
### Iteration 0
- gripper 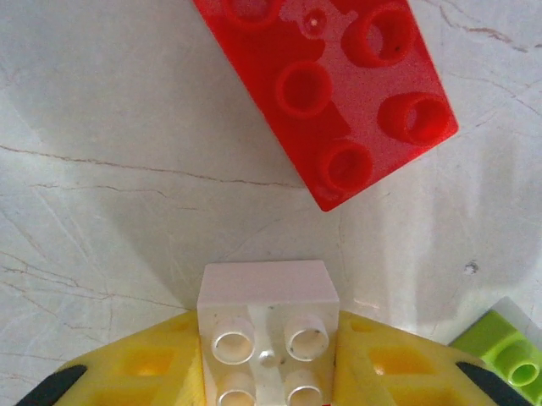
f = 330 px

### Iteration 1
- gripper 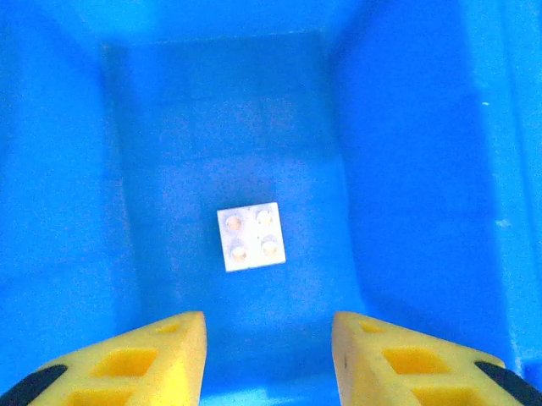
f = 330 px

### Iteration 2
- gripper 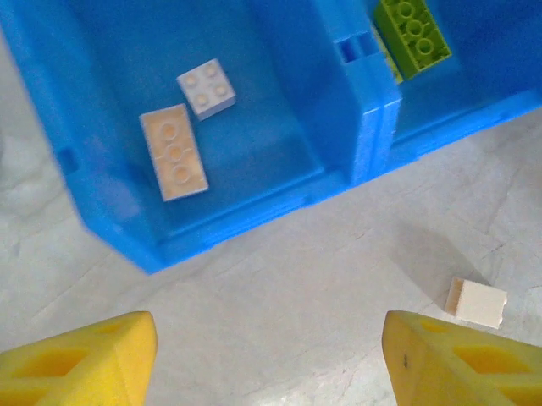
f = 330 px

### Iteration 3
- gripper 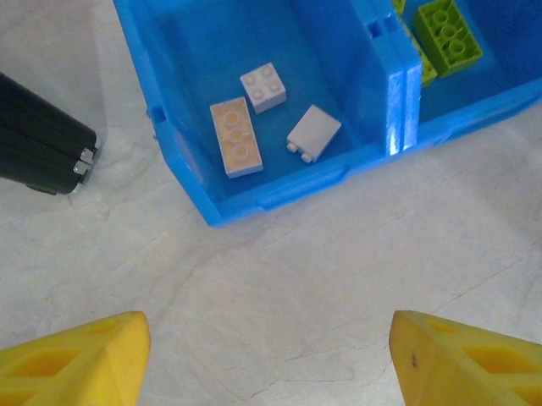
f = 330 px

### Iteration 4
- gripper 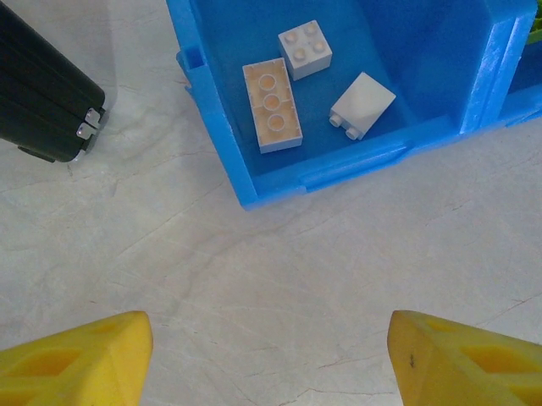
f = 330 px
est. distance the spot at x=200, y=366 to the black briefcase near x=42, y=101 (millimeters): 207
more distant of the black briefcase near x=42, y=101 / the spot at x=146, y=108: spot at x=146, y=108
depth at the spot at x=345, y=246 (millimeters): 250
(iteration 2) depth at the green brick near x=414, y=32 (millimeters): 264
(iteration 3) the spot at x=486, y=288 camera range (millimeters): 275
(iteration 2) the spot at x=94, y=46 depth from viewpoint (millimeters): 255
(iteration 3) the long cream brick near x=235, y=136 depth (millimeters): 287
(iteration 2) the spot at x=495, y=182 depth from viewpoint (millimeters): 286
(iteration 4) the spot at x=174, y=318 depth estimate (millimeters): 249
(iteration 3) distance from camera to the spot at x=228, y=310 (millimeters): 289
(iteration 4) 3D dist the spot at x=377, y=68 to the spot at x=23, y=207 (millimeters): 308
